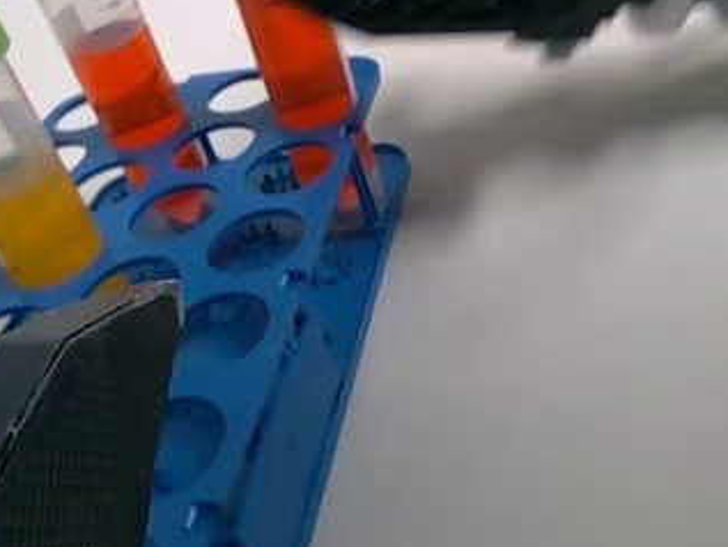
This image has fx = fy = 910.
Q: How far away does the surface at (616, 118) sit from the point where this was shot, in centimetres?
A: 33.0 cm.
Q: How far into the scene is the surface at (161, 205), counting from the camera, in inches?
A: 11.3 in.
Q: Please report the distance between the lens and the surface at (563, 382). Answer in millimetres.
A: 242 mm.
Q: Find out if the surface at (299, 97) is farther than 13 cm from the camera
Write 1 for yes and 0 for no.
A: 1
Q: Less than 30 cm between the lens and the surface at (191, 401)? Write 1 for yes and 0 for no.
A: 1
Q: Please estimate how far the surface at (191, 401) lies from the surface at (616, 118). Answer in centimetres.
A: 20.0 cm.
